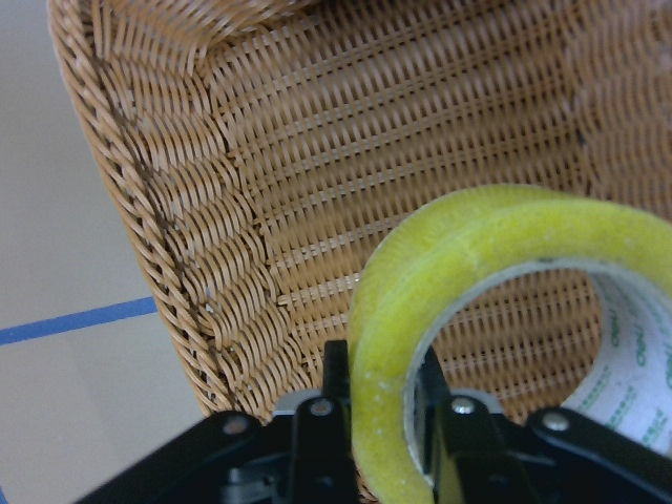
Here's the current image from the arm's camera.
Measured from the camera, the surface at (135, 224) is 20.8 centimetres away.
The depth of the surface at (14, 159) is 26.8 centimetres.
The distance from the camera to the surface at (476, 65) comes out to 23.2 centimetres.
